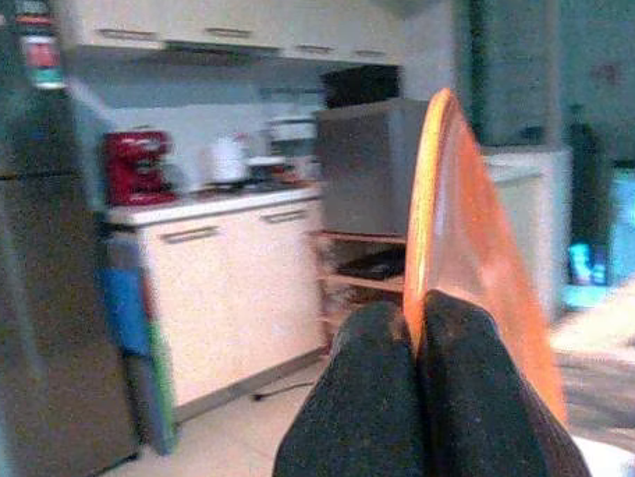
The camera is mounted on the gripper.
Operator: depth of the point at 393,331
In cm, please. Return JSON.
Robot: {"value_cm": 8}
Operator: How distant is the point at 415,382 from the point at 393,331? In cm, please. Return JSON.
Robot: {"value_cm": 1}
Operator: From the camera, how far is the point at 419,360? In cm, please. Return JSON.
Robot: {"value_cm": 8}
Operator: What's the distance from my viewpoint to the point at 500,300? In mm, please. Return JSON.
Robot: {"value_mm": 192}
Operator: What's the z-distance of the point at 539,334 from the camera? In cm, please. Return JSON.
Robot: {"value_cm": 22}
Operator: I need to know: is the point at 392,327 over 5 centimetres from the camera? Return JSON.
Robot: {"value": true}
